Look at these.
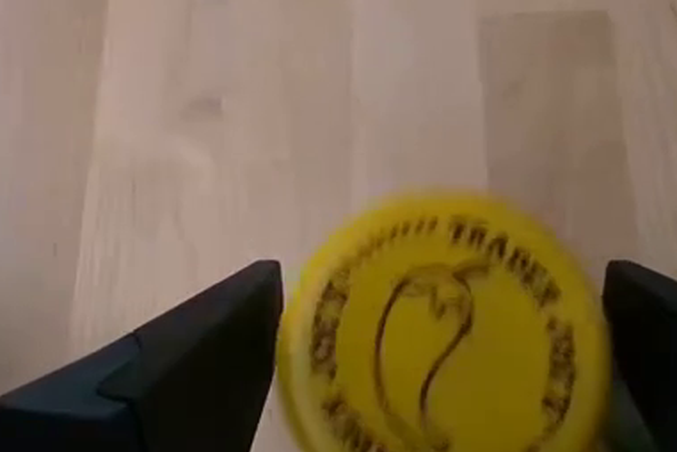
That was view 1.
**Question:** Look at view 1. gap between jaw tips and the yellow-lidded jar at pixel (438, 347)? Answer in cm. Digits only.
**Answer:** 3.0

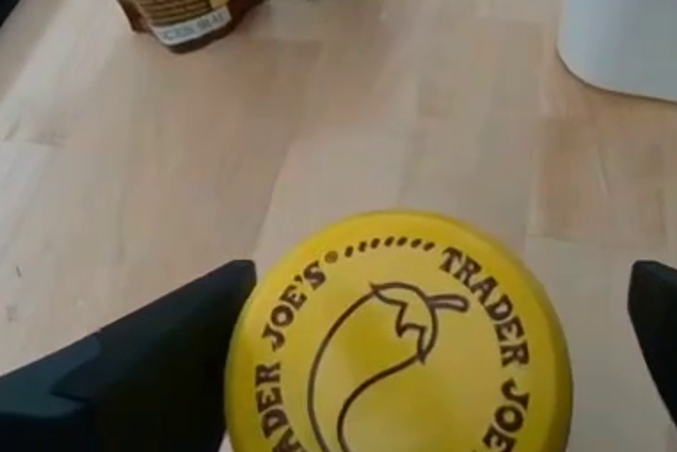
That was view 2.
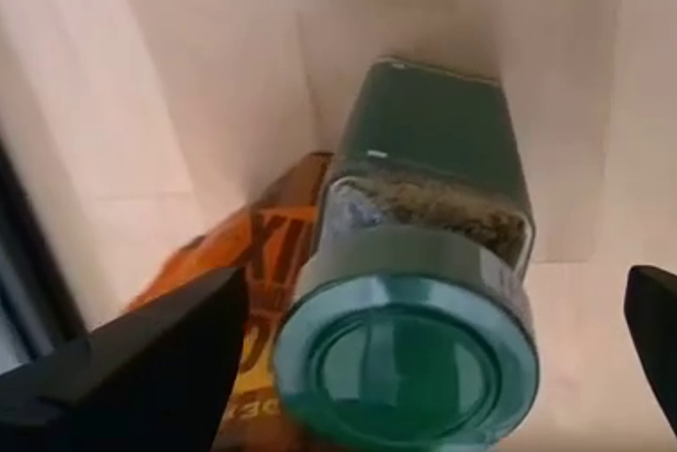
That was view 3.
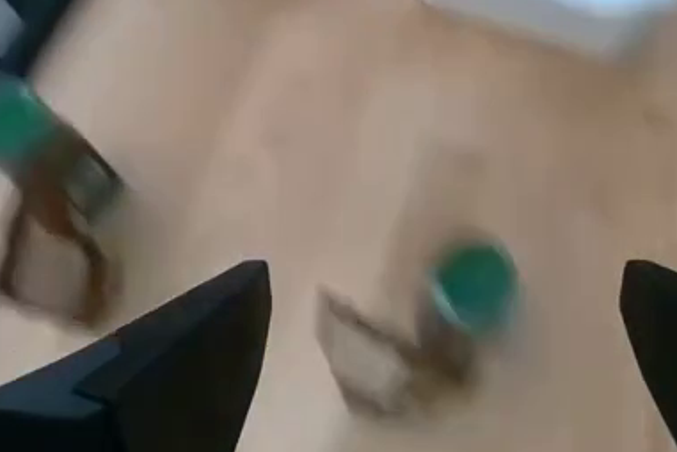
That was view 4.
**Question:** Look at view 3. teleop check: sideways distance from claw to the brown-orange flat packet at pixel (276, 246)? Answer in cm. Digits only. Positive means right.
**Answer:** -4.1

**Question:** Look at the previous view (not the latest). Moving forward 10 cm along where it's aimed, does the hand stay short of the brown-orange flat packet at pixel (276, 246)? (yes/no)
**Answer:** No.

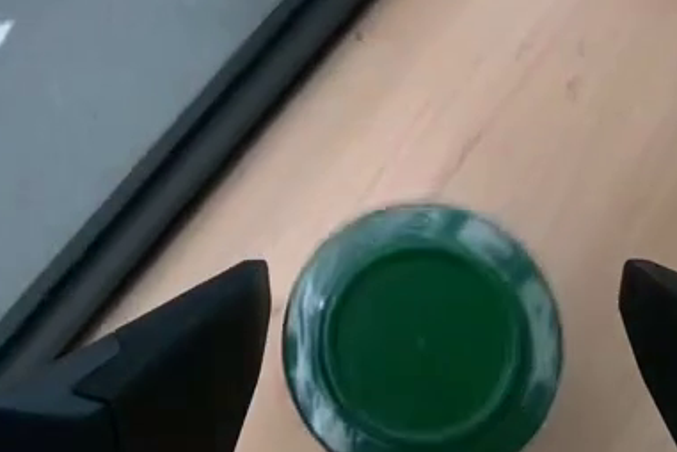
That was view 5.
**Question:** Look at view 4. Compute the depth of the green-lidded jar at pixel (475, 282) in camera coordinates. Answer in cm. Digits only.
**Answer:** 27.5

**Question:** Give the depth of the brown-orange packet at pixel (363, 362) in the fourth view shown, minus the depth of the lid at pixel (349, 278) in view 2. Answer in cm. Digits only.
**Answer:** 20.3

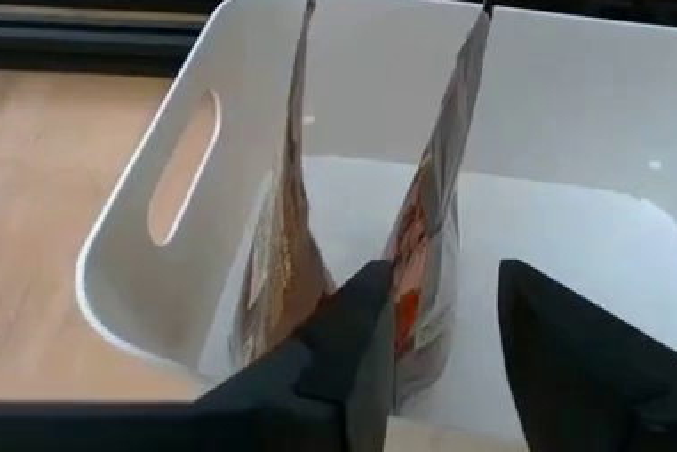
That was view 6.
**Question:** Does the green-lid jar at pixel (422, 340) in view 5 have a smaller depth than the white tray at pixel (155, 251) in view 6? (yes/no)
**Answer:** Yes.

